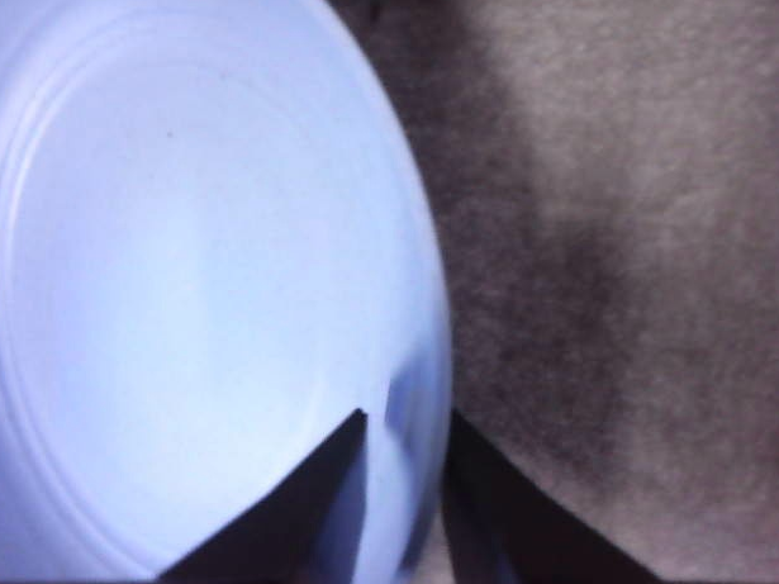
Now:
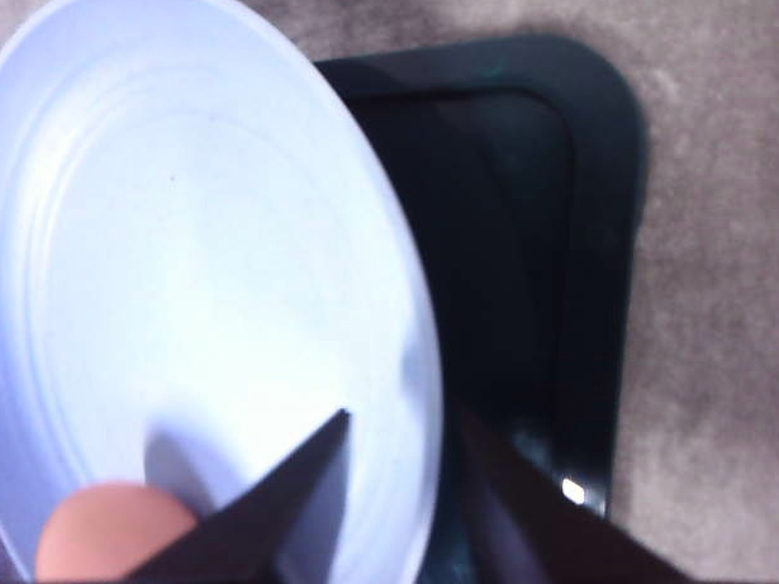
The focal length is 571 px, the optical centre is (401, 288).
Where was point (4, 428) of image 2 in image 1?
out of view
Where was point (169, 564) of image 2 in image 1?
on the gripper
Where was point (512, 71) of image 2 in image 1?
out of view
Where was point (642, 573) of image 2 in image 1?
on the gripper
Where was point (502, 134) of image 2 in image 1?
out of view
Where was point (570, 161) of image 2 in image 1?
out of view
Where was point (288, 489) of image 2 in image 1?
on the gripper
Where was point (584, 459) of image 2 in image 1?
moved
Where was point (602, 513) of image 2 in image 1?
on the gripper
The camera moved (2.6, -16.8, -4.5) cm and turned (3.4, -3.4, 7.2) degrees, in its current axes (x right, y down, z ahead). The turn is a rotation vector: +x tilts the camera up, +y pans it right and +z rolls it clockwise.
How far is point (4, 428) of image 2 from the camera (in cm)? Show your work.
In image 1: out of view, so can't triangulate
Depth ≈ 20.8 cm
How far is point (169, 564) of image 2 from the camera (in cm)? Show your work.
In image 1: it moves with the camera, so can't triangulate
Depth ≈ 6.8 cm
